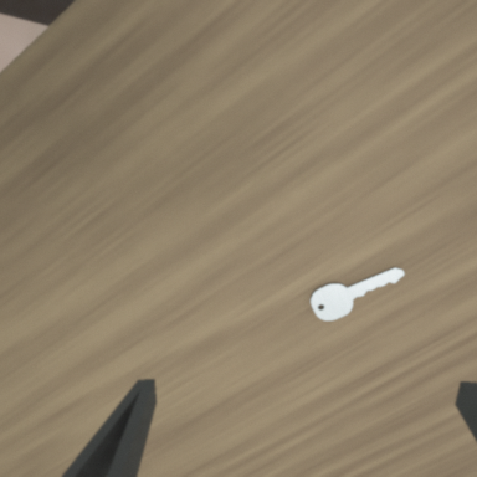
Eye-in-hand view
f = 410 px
[request] Is the surface at (378, 431) positioned to the left or right of the gripper in this frame?
A. left
B. right
[reply] B. right
[request] Does the hand's line of travel pass the surface at (442, 116) at a distance of 4 cm or less?
A. Yes
B. No
[reply] B. No
[request] Side of the key with respect to the end effector: left or right?
A. right
B. left
[reply] A. right
[request] I'd like to know the vertical offset, gripper frame, from my fingers' line to the surface at (378, 431).
A. 14 cm down
B. 14 cm up
[reply] A. 14 cm down
[request] Along the line the hand is pointing, how far ahead of the fingertips does the key lie?
A. 22 cm
B. 12 cm
[reply] B. 12 cm
